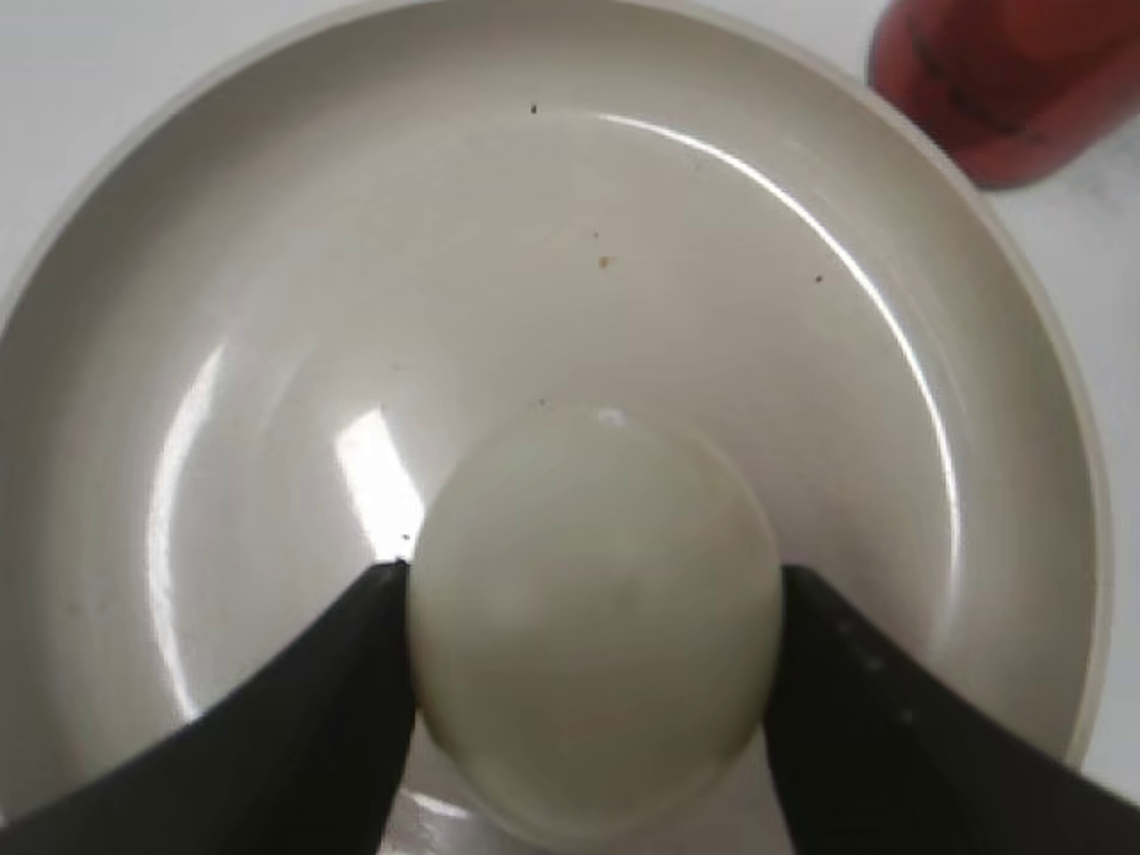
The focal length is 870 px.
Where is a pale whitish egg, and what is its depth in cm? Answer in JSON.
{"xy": [595, 601], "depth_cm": 9.6}
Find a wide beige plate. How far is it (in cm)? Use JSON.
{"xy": [446, 218], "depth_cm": 17.6}
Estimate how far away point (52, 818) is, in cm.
6.5
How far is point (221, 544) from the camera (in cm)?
16.6
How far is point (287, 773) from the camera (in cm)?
7.3
